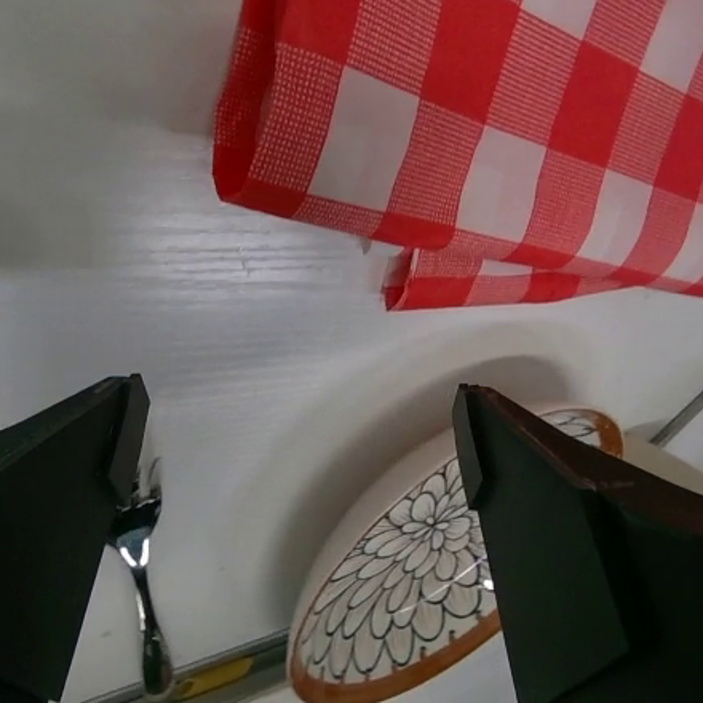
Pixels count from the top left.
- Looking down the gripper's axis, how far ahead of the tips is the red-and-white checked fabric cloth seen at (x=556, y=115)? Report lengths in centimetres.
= 9.7
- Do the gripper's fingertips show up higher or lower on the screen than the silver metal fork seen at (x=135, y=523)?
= higher
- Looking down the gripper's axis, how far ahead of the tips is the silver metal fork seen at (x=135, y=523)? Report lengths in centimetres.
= 0.7
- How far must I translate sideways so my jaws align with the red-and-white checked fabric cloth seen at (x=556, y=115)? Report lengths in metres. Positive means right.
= +0.080
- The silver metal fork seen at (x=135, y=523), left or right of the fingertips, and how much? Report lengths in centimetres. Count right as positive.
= -6.2
